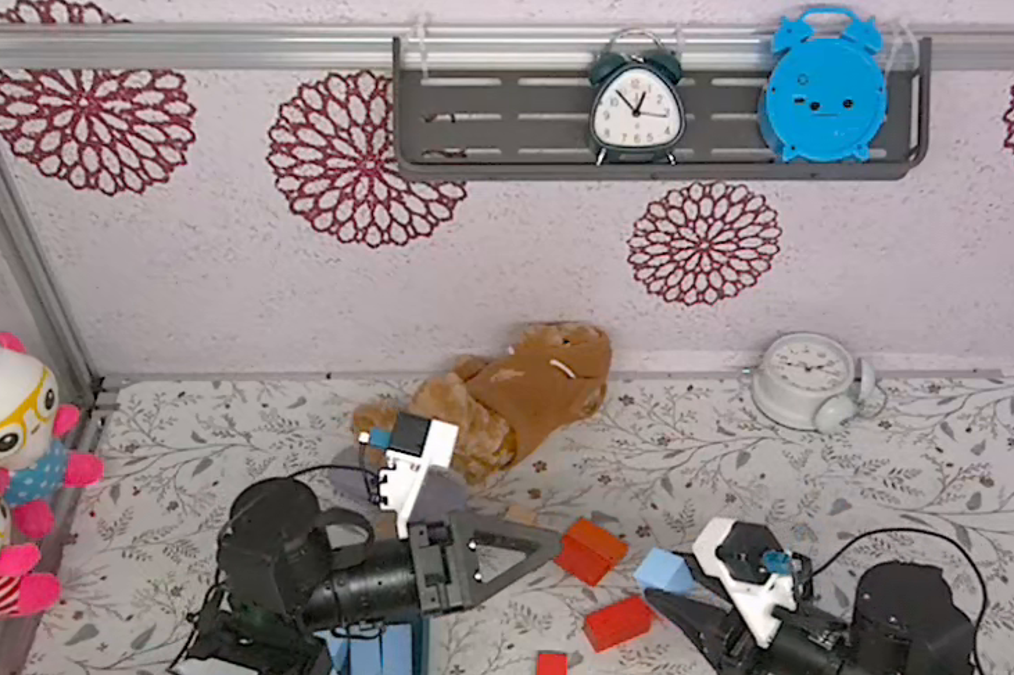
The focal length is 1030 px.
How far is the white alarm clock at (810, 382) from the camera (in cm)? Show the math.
Opposite edges: (769, 341), (851, 423)
Actual span: about 14.0 cm
Span in the image = sqrt((851 - 769)^2 + (423 - 341)^2) = 116 px
Depth = focal length * actual span / span in the image = 1030 * 14.0 / 116 = 124.3 cm
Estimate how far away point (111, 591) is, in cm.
105.5
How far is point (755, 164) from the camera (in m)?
0.950
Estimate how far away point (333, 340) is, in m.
1.243
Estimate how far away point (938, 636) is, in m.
0.603
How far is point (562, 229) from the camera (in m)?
1.133
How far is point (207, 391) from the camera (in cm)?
123.3
